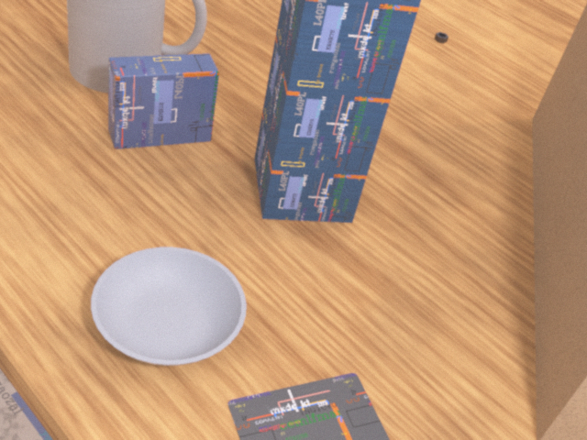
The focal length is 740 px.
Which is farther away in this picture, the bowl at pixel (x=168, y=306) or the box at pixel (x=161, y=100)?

The box.

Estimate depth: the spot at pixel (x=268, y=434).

16.9 inches.

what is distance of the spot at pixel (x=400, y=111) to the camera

27.9 inches.

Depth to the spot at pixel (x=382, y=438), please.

17.3 inches.

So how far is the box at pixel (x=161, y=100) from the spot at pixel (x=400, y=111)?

9.6 inches.

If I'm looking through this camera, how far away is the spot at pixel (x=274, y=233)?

21.8 inches.

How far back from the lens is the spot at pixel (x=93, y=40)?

24.2 inches.

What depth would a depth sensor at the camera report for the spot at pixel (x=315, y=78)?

19.0 inches.

